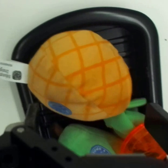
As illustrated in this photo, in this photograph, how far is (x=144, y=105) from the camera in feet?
0.755

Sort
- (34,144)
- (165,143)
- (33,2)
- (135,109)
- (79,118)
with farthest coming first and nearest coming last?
1. (135,109)
2. (33,2)
3. (79,118)
4. (165,143)
5. (34,144)

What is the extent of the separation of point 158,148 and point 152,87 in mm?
67

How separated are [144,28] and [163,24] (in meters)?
0.045

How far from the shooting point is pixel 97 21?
0.648 feet

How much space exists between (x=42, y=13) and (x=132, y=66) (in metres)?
0.116

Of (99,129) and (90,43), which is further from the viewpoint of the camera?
(99,129)

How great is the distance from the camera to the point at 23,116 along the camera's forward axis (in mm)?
244

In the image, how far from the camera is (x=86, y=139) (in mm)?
218

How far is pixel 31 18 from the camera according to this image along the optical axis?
212mm

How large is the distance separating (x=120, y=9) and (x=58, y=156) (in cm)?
16.0

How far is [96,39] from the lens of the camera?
0.164 meters

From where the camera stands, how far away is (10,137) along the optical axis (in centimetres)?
10.7

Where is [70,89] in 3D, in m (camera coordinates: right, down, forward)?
(-0.011, 0.004, 0.150)

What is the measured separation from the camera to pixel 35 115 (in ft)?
0.440

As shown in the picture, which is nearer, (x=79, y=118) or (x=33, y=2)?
(x=79, y=118)

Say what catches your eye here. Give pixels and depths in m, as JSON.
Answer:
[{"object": "black basket", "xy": [154, 57], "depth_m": 0.211}, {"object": "plush orange pineapple", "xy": [80, 75], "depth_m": 0.148}]

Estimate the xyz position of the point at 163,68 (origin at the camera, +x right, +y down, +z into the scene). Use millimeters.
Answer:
(93, -19, 253)
